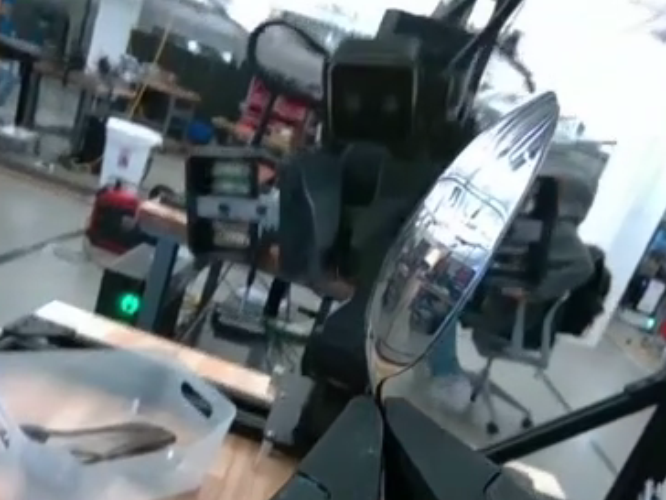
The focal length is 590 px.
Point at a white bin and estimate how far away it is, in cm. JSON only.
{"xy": [130, 138], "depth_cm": 470.3}
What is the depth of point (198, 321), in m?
2.621
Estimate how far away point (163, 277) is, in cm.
181.8
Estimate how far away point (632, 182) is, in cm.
475.7
